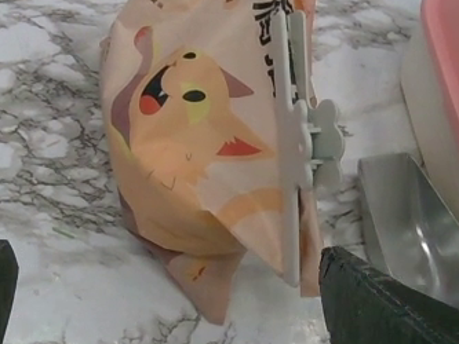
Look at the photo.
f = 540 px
- sideways offset of the grey metal scoop from fingertips (inches): 7.7 to the right
- the grey metal scoop ahead of fingertips along the tool axis (inches): 6.9
